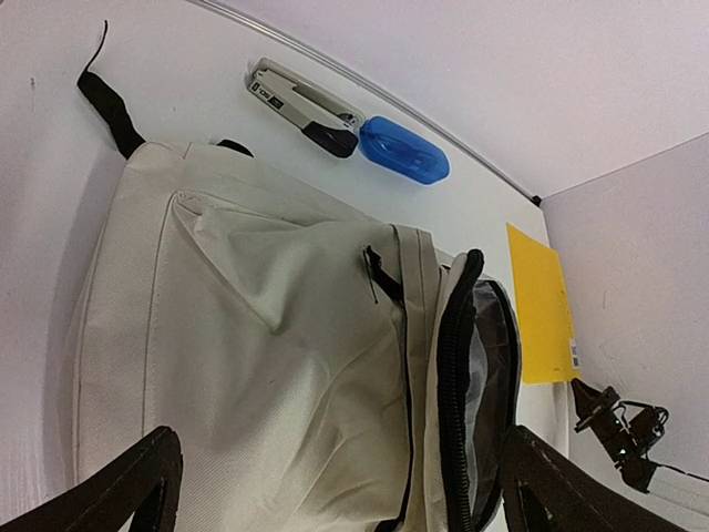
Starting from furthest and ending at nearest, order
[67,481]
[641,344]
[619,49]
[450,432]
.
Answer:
[641,344] → [619,49] → [67,481] → [450,432]

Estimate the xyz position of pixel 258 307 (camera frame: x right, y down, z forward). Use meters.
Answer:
(-0.043, 0.024, 0.182)

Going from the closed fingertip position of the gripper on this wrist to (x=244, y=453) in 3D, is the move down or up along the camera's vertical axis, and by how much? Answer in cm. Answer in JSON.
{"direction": "down", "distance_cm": 3.3}

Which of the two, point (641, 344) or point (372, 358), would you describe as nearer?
point (372, 358)

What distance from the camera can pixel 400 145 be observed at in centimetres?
47.9

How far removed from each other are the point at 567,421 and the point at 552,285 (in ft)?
1.048

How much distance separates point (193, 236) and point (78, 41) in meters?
0.291

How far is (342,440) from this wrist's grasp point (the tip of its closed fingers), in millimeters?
115

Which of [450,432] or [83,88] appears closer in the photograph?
[450,432]

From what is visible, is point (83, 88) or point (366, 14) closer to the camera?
point (83, 88)

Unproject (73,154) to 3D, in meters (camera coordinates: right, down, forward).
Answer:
(-0.227, -0.087, 0.251)

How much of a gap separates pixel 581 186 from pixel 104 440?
104.4 cm

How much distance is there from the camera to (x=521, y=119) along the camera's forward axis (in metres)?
0.641

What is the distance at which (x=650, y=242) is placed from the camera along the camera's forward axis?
668 millimetres

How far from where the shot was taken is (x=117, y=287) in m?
0.164

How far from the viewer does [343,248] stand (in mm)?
211

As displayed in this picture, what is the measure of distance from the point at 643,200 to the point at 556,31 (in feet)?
1.667

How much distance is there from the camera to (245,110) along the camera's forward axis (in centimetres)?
37.8

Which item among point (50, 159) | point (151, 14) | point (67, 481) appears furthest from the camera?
point (151, 14)

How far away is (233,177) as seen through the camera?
0.798ft

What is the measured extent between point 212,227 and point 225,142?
0.575ft

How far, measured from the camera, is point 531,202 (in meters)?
0.846

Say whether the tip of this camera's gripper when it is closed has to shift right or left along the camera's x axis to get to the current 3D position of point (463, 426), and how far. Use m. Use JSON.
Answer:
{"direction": "right", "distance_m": 0.042}

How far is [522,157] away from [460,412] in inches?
30.74

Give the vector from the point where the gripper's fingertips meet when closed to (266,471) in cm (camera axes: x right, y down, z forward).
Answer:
(-3.6, 4.5, 5.8)

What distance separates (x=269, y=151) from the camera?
1.263ft

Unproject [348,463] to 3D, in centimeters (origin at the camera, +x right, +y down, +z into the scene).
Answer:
(0.2, 11.7, 19.5)
